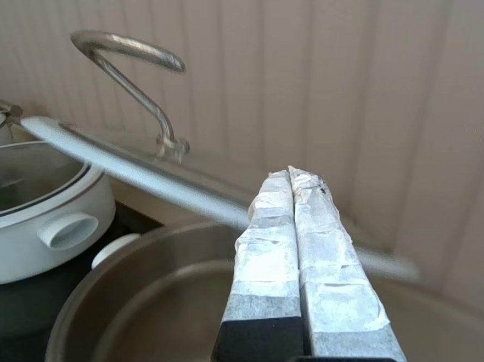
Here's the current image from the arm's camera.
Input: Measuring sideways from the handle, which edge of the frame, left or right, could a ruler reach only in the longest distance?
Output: right
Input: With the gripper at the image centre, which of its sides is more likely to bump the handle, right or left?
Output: left
